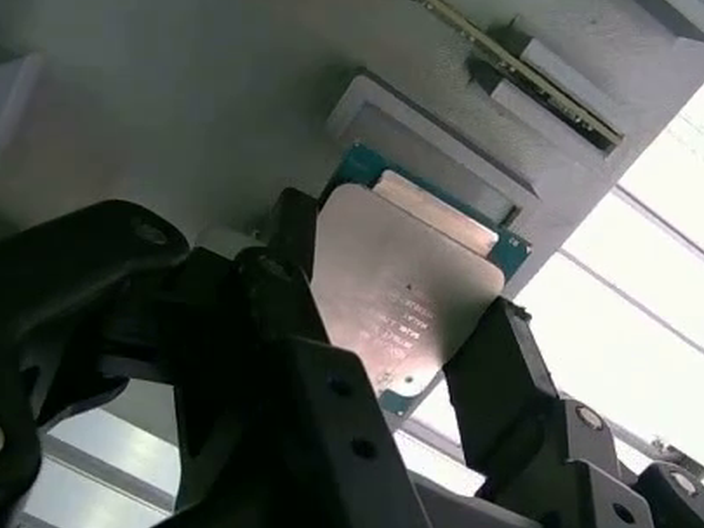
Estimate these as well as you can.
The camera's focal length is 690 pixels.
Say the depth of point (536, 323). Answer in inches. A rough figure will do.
8 in

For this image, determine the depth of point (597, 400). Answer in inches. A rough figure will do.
9 in

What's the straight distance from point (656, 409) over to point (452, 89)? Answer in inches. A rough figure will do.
5 in

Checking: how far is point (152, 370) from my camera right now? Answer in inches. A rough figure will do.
4 in

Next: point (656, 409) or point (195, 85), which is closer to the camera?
point (195, 85)

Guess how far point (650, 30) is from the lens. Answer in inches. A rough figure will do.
7 in

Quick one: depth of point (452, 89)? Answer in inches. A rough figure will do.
7 in

